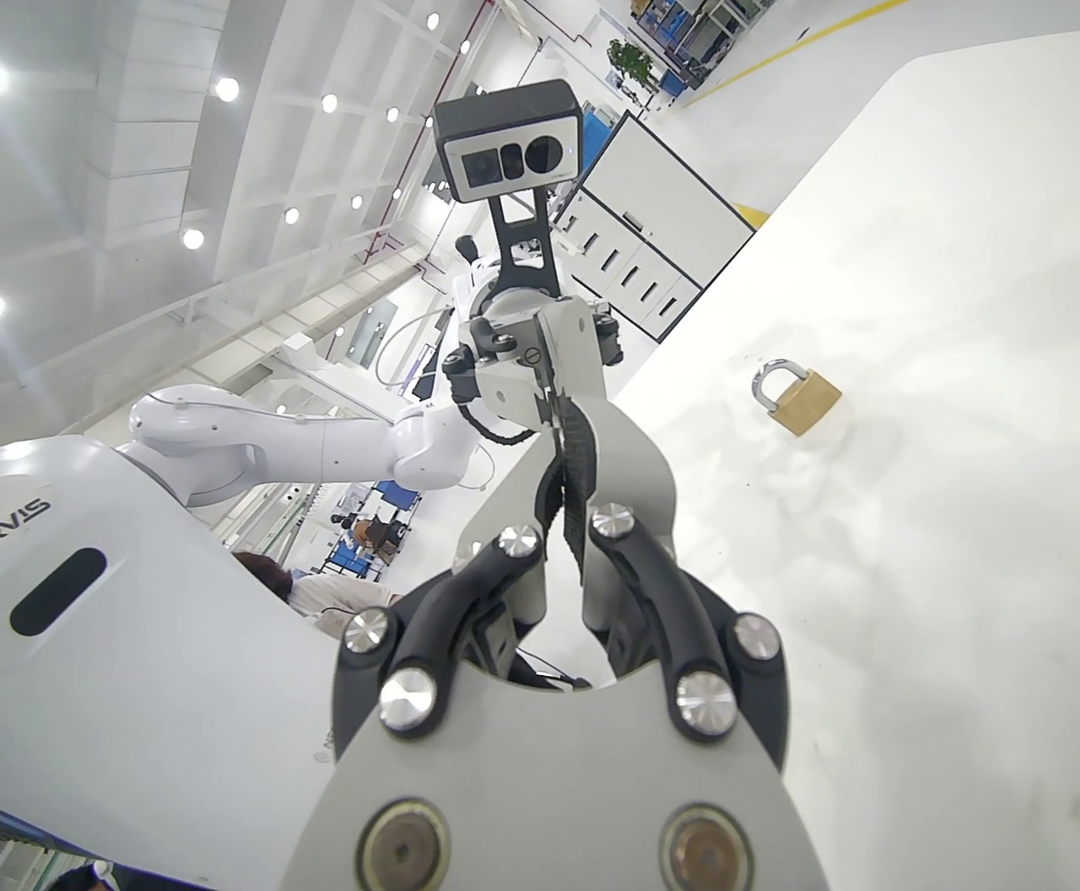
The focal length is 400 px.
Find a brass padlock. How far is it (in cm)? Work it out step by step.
Location: (797, 397)
Endpoints: (772, 418), (810, 370)
Span in the image = √((810 − 772)² + (418 − 370)²) = 61 px
True span ≈ 4.5 cm
Distance from the camera = focal length × true span ÷ span in the image = 400 × 4.5 ÷ 61 = 29.5 cm
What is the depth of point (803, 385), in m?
0.290
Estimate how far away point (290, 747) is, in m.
0.298
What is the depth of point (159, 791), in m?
0.235
